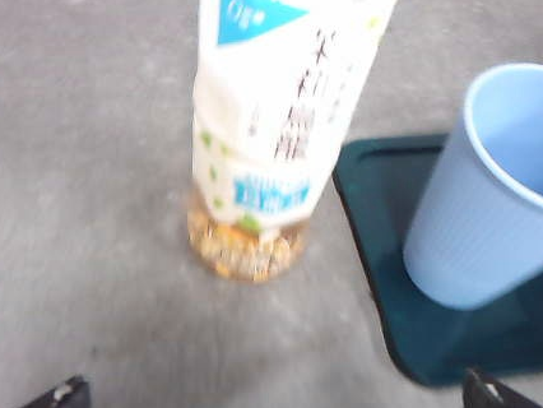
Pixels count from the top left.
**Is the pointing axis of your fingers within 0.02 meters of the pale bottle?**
no

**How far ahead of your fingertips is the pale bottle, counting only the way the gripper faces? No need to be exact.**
about 0.10 meters

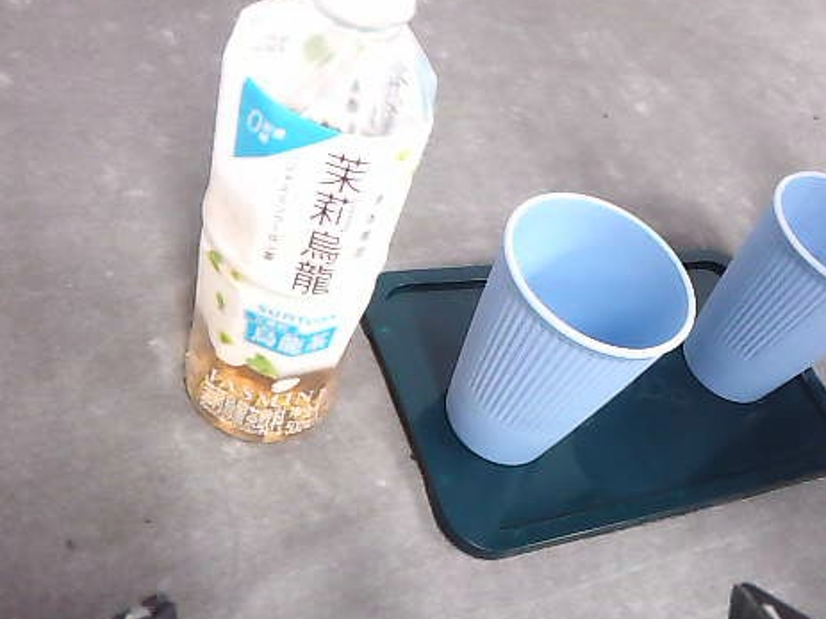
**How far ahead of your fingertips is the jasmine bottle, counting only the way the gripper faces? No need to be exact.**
about 0.15 meters

